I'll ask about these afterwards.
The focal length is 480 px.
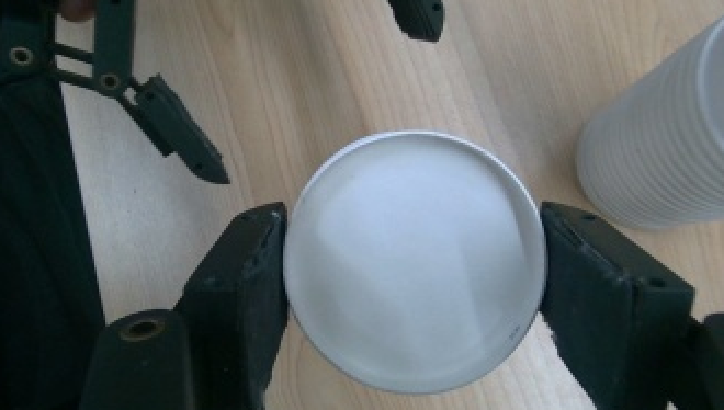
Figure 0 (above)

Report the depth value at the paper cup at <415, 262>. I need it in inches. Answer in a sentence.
The paper cup at <415, 262> is at a depth of 3.6 inches.

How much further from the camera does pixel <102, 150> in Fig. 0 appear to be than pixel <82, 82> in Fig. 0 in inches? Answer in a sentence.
The depth gap between pixel <82, 82> in Fig. 0 and the farther pixel <102, 150> in Fig. 0 is 4.6 inches.

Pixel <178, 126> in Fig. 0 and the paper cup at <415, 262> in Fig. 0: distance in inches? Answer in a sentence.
A string stretched from pixel <178, 126> in Fig. 0 to the paper cup at <415, 262> in Fig. 0 would measure 3.9 inches.

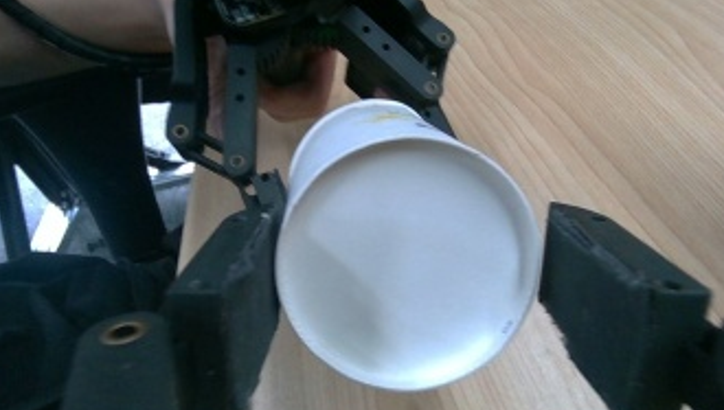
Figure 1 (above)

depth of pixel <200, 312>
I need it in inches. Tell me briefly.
The depth of pixel <200, 312> is 2.7 inches.

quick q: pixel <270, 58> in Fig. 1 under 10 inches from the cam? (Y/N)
Y

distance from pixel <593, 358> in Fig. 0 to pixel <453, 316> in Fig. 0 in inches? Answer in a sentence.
Between pixel <593, 358> in Fig. 0 and pixel <453, 316> in Fig. 0, the distance is 1.0 inches.

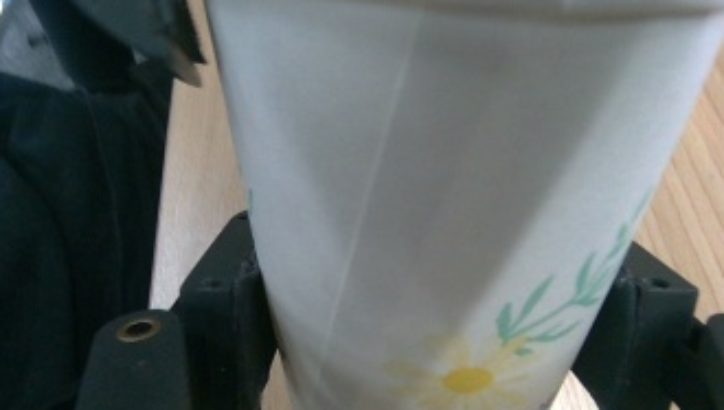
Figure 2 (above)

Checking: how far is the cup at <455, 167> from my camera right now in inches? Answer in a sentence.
The range from the camera to the cup at <455, 167> is 1.9 inches.

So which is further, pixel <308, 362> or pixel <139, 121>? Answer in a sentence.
From the camera's viewpoint, the farther of pixel <308, 362> and pixel <139, 121> is pixel <139, 121>.

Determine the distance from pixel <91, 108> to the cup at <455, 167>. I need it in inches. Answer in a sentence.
The direct distance between pixel <91, 108> and the cup at <455, 167> works out to 11.5 inches.

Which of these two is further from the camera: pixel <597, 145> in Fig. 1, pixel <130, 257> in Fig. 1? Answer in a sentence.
Comparing pixel <597, 145> in Fig. 1 with pixel <130, 257> in Fig. 1, the object at greater depth is pixel <130, 257> in Fig. 1.

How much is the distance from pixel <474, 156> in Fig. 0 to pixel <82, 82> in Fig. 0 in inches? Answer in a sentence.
The distance from pixel <474, 156> in Fig. 0 to pixel <82, 82> in Fig. 0 is 4.8 inches.

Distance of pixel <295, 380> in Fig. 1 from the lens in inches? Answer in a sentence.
The range from the camera to pixel <295, 380> in Fig. 1 is 7.5 inches.

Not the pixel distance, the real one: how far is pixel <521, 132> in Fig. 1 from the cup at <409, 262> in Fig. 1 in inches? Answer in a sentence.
Measured point to point, pixel <521, 132> in Fig. 1 and the cup at <409, 262> in Fig. 1 are 8.1 inches apart.

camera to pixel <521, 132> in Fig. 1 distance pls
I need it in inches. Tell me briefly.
The depth of pixel <521, 132> in Fig. 1 is 10.7 inches.

